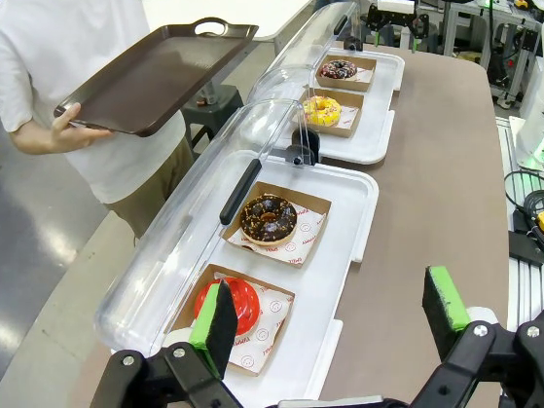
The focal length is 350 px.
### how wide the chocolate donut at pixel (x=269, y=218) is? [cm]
8.9 centimeters

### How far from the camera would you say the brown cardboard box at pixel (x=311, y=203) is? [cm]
59.4 centimeters

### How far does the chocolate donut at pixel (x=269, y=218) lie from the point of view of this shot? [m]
0.562 meters

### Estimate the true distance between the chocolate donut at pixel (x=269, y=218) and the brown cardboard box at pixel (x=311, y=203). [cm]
8.0 centimeters

